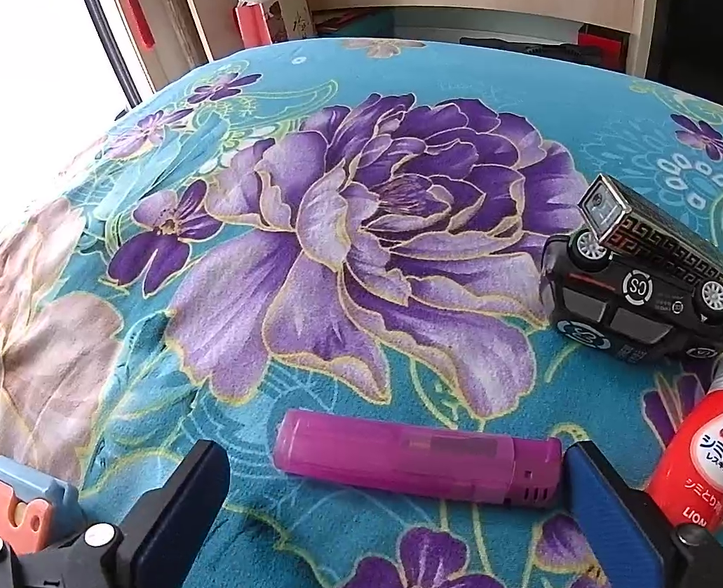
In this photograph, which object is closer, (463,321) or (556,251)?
(556,251)

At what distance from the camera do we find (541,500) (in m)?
0.096

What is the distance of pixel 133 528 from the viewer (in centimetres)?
6.9

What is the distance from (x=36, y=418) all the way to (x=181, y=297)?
0.091m

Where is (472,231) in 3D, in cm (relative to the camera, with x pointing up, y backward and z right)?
(2.6, -17.2, 4.5)

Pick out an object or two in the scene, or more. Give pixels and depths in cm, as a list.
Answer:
- magenta lighter (419,465): 10.4 cm
- bedspread (395,209): 18.7 cm
- black toy car (640,286): 10.9 cm

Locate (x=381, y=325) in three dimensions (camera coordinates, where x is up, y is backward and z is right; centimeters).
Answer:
(-1.1, -14.9, 0.7)

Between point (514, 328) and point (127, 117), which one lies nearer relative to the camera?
point (514, 328)

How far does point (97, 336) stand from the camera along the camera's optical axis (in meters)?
0.171

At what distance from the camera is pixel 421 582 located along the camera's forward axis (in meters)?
0.092

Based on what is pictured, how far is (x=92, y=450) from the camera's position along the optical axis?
133mm

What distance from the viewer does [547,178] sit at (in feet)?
0.604

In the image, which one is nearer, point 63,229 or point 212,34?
point 63,229

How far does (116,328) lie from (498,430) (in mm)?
164

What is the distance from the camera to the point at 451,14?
129.9 cm

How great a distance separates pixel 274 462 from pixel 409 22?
1706 mm

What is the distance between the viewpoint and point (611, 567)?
0.067 meters

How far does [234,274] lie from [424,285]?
0.263ft
